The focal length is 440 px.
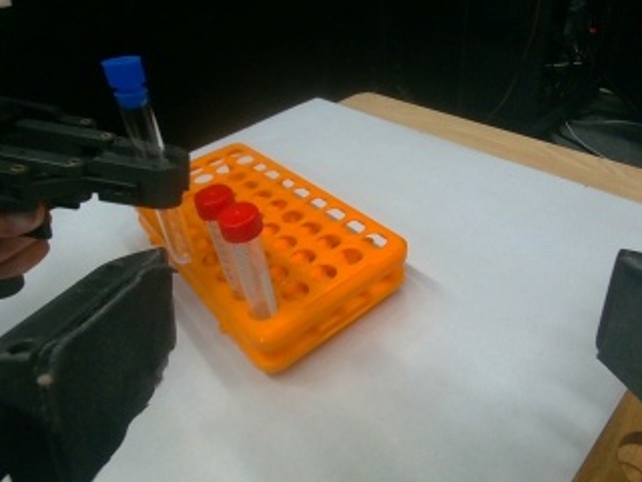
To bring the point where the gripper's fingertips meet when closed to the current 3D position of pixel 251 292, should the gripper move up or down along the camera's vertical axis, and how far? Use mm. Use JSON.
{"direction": "down", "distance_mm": 21}

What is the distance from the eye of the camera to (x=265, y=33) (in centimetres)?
124.5

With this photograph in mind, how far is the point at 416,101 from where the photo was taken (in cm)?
162.2

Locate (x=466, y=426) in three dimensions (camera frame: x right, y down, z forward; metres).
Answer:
(0.081, 0.103, 0.238)

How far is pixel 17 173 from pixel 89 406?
6.75 inches

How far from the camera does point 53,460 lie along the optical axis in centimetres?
5.8

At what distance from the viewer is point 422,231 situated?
0.376 metres

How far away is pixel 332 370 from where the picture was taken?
0.915ft

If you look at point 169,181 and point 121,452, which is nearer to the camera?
point 169,181

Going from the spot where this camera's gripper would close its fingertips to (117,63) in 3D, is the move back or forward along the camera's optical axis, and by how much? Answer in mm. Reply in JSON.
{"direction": "forward", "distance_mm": 88}

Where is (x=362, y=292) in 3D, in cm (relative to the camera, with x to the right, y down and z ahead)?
(2.7, 3.3, 28.2)

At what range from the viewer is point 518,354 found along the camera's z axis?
0.268 m

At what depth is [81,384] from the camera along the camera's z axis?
6.2 cm

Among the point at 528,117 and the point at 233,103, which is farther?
the point at 528,117

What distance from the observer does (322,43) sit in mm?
1437

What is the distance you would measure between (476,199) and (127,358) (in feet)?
1.240

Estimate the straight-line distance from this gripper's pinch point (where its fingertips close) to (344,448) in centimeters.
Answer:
16.6

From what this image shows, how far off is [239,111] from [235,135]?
718 mm

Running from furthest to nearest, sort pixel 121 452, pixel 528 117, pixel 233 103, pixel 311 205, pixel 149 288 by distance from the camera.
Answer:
pixel 528 117, pixel 233 103, pixel 311 205, pixel 121 452, pixel 149 288

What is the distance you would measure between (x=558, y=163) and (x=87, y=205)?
519 mm

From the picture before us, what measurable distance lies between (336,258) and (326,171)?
0.206 meters

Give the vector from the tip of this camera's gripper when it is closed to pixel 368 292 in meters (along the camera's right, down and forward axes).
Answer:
(0.019, 0.028, 0.185)

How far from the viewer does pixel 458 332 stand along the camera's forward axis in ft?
0.944

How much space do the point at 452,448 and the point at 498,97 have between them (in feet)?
4.873

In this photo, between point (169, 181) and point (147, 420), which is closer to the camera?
point (169, 181)

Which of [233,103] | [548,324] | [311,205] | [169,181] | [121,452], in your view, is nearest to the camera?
[169,181]

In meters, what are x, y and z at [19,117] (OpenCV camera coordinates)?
(-0.158, -0.065, 0.235)
